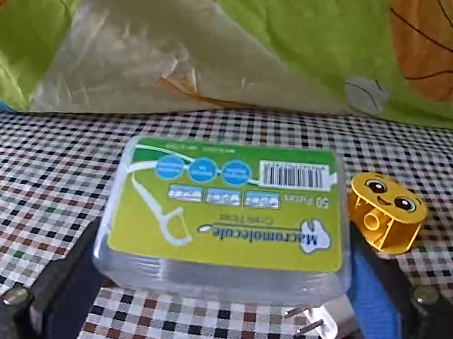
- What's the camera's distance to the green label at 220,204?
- 10.2 cm.
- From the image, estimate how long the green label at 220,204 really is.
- 7.0 cm.
